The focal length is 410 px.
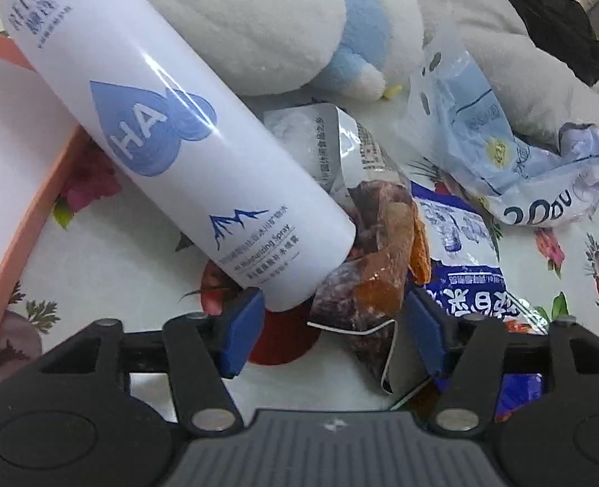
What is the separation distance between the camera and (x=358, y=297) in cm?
16.0

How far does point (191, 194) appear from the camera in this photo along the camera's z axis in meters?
0.15

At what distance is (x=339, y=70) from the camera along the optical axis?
242mm

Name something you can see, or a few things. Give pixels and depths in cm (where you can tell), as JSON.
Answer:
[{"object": "clear snack bag", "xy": [371, 263]}, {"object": "bed", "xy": [128, 252], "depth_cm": 18.9}, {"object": "white spray bottle", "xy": [172, 120], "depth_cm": 14.5}]

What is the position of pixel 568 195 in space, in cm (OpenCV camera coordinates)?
(24.0, -3.9, 31.3)

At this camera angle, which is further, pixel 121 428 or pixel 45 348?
pixel 45 348

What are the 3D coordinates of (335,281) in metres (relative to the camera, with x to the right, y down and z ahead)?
(0.014, 0.015, 0.165)

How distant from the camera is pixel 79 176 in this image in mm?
192

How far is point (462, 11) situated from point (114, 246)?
0.39m

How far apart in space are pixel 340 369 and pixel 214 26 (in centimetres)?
18.1

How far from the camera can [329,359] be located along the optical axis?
0.686 feet

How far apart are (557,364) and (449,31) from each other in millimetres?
322

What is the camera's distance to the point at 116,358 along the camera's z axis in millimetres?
82

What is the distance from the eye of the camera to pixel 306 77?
223mm

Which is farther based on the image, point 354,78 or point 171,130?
point 354,78

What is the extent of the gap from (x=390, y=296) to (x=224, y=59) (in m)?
0.13

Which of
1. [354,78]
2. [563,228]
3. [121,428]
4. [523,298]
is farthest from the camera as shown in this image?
[563,228]

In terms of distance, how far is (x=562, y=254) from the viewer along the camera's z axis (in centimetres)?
36.7
